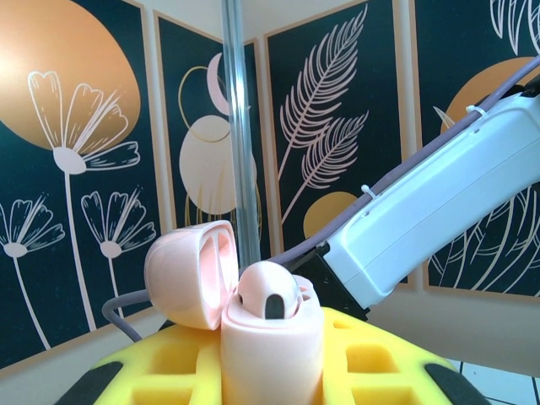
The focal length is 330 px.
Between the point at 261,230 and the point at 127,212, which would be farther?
the point at 261,230

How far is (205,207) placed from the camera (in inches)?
32.16

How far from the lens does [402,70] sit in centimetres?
67.8

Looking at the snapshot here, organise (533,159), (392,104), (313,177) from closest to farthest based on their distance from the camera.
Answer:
1. (533,159)
2. (392,104)
3. (313,177)

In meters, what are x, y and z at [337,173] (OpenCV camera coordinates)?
(0.163, -0.073, 0.782)

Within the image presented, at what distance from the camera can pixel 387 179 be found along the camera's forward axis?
0.825ft

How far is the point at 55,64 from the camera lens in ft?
1.777

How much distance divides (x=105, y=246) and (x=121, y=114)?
253 mm

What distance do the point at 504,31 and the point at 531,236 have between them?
0.364m

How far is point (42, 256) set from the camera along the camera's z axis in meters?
0.520

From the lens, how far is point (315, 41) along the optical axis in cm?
77.5

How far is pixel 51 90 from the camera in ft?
1.762

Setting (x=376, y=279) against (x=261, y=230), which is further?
(x=261, y=230)

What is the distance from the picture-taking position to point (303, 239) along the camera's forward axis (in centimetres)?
85.3

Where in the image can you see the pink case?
(270, 355)

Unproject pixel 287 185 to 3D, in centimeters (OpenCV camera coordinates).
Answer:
(4.9, -4.9, 86.2)

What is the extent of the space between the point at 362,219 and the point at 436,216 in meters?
0.049

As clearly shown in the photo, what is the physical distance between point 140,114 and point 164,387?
2.276 ft
